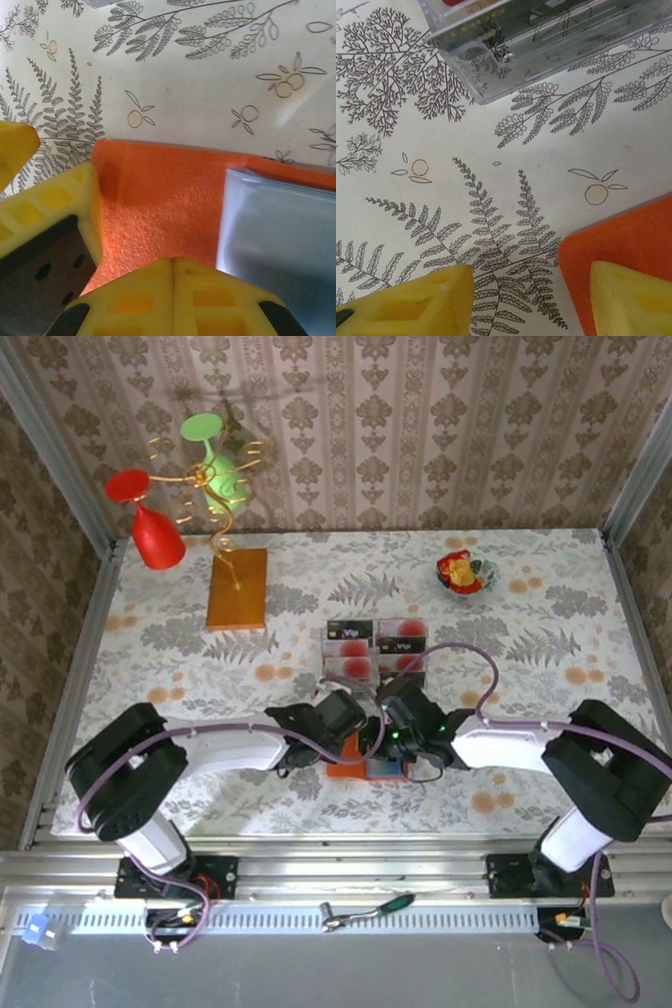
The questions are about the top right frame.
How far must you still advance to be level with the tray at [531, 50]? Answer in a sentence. For the fingertips to be even with the tray at [531, 50], the arm must advance 6cm.
